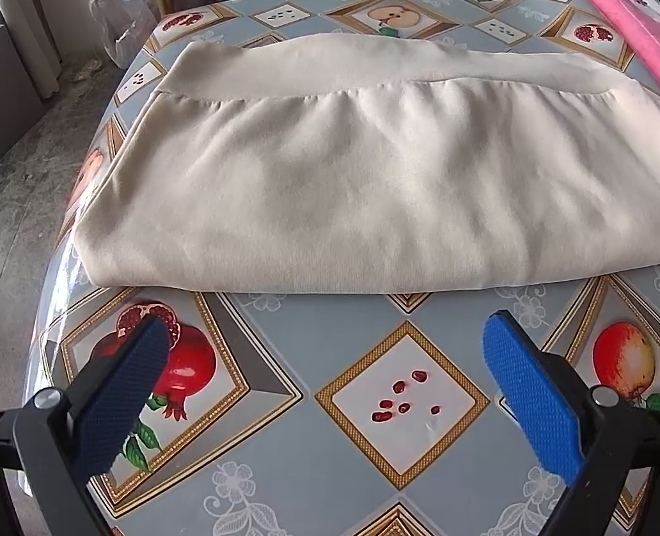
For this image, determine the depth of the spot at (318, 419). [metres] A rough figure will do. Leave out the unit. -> 0.19
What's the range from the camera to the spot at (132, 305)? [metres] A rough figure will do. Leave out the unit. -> 0.23
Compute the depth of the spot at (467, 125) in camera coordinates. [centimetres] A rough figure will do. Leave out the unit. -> 25
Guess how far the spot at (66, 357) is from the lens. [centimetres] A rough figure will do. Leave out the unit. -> 21
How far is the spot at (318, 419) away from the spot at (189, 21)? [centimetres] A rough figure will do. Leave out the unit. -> 51
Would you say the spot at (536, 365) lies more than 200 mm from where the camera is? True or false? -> false
